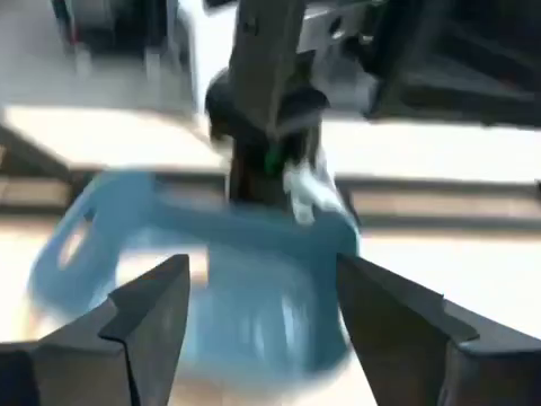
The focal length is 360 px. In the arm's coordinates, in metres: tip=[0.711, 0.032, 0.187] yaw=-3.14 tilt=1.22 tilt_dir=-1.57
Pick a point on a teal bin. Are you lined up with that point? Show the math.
Teal bin: pixel (205, 305)
Spot straight below the gripper: below the picture
Offset right in the picture ≈ -0.027 m
Offset up in the picture ≈ 0.096 m
Picture right, in the arm's axes = (cos(yaw), sin(yaw)) = (cos(-3.14), sin(-3.14)) = (-1.000, -0.002)
Picture up, in the arm's axes = (-sin(yaw), cos(yaw)) = (0.002, -1.000)
Move = offset right * picture right + offset up * picture up = -0.027 * (-1.000, -0.002) + 0.096 * (0.002, -1.000) = (0.027, -0.096) m
New position = tip + move = (0.711, 0.032) + (0.027, -0.096) = (0.738, -0.064) m
Distance to move = sqrt(0.027^2 + (-0.096)^2) = 0.100 m
Lined up (within 0.02 m)? 0.100 >= 0.02, so no
